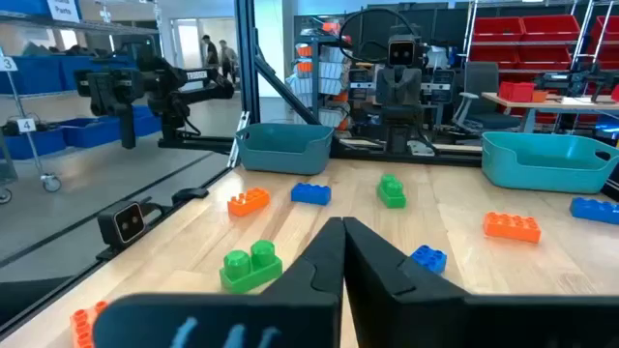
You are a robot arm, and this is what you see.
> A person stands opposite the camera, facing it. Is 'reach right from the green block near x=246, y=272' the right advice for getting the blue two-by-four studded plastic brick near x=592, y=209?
no
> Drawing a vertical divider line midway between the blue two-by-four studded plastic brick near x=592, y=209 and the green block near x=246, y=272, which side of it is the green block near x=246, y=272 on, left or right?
left
